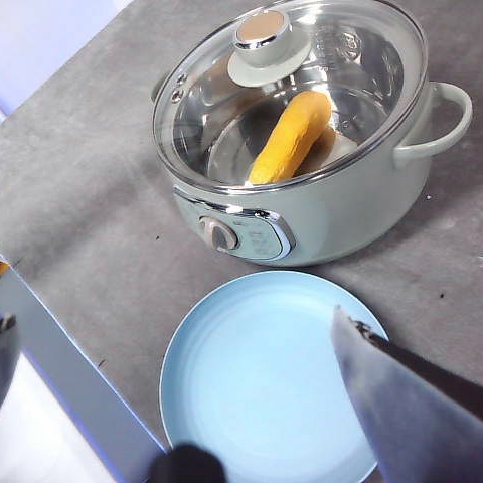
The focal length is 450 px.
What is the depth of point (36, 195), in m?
0.686
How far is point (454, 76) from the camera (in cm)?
49.9
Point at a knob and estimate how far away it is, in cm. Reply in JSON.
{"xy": [219, 236], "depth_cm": 40.1}
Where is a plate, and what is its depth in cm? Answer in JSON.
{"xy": [251, 391], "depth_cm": 39.7}
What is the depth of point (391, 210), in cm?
38.6
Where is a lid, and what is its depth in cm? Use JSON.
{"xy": [356, 50], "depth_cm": 42.8}
